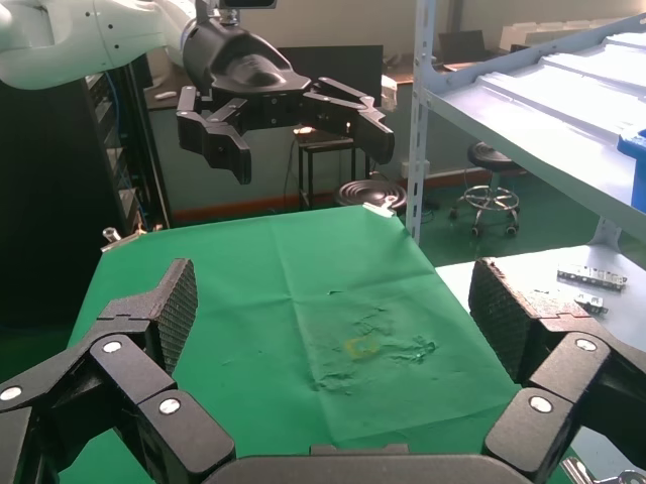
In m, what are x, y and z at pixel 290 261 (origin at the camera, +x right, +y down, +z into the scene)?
(-0.058, 0.035, 0.771)

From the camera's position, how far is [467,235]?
7.067ft

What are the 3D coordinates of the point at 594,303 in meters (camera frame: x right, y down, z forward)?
(0.487, 0.110, 0.800)

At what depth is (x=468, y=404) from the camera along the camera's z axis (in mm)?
523

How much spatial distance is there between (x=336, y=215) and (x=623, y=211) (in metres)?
0.58

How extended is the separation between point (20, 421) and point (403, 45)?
2.52 m

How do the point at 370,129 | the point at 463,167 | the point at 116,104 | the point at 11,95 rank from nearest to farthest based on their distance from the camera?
the point at 370,129 < the point at 11,95 < the point at 116,104 < the point at 463,167

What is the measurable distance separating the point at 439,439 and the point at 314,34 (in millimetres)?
2135

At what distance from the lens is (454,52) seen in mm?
2305

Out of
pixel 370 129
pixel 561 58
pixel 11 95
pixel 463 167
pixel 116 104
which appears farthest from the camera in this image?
pixel 463 167

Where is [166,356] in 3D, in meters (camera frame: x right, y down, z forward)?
(-0.042, 0.031, 0.117)

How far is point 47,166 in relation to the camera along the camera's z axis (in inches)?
59.14

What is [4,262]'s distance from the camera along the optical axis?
1.64 meters

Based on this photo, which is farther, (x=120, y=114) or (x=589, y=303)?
(x=120, y=114)

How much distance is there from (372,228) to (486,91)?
30.9 centimetres

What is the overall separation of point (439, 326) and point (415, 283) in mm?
99

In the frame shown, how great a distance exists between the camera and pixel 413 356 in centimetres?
58.8

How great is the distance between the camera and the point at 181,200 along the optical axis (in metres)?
2.30

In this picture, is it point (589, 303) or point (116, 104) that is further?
point (116, 104)

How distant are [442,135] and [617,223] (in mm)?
2194

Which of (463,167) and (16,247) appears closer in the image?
(16,247)

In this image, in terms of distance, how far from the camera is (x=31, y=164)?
1487mm

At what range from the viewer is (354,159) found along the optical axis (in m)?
2.26
